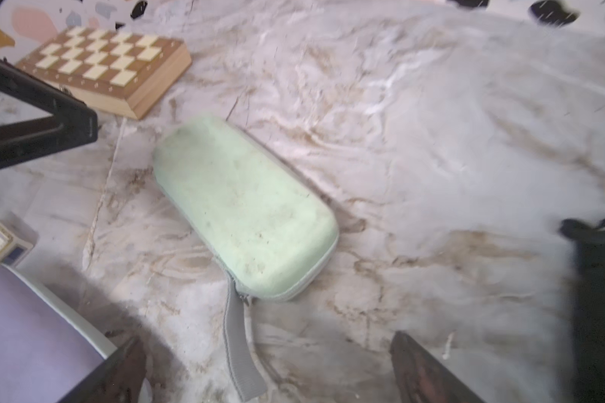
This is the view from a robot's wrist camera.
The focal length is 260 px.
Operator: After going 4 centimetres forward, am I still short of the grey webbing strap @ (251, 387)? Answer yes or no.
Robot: No
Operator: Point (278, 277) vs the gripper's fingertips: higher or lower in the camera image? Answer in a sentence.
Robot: In the camera image, point (278, 277) appears higher than the gripper's fingertips.
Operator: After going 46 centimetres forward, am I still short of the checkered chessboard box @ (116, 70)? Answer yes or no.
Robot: No
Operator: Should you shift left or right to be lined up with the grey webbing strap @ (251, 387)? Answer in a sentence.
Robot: Relative to the gripper, the grey webbing strap @ (251, 387) is on the left.
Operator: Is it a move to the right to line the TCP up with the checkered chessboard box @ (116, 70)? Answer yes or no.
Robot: No
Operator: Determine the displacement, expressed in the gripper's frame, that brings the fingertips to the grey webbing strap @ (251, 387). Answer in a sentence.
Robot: Measured from the fingertips in gripper coordinates, the grey webbing strap @ (251, 387) lies 1.2 centimetres left, 6.7 centimetres down and 2.5 centimetres forward.
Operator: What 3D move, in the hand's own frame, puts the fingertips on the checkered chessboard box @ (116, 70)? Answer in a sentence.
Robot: In the end effector's own frame, reaching the checkered chessboard box @ (116, 70) takes a move of 19.9 centimetres left, 8.3 centimetres up and 29.9 centimetres forward.
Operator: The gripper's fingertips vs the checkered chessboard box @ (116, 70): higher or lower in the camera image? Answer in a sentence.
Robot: The gripper's fingertips are lower in the camera image.
